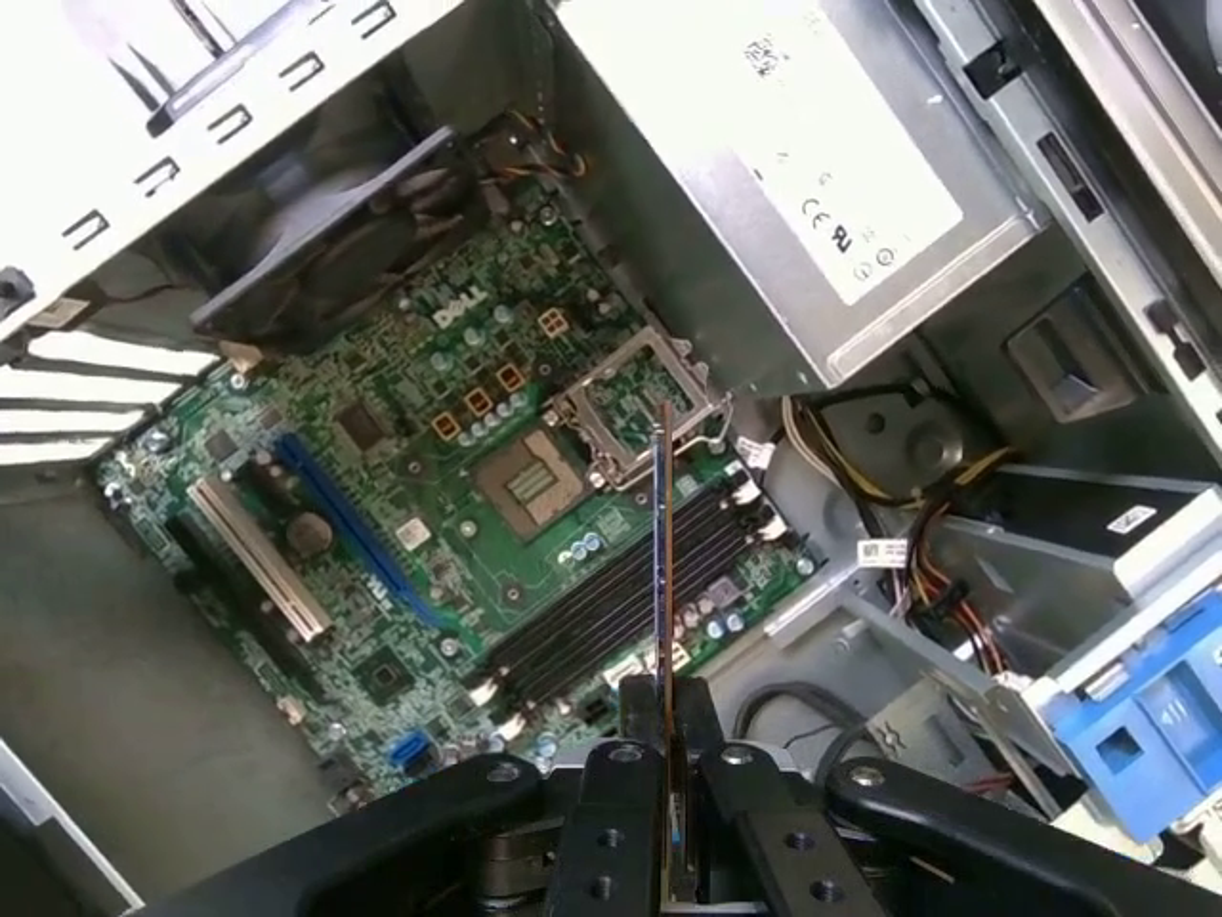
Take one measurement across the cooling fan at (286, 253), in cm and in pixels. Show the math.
Physical size ≈ 8.6 cm
Endpoints: (193, 323), (450, 131)
Apparent size = √((450 - 193)² + (323 - 131)²) = 321 px
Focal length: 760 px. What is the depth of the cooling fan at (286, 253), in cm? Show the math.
Depth = focal length · physical size / apparent size = 760 · 8.6 / 321 = 20.4 cm
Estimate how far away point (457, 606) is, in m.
0.35
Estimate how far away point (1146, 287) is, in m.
0.21
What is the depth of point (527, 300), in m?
0.34
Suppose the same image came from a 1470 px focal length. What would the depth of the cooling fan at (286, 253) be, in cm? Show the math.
Depth = focal length · physical size / apparent size = 1470 · 8.6 / 321 = 39.4 cm
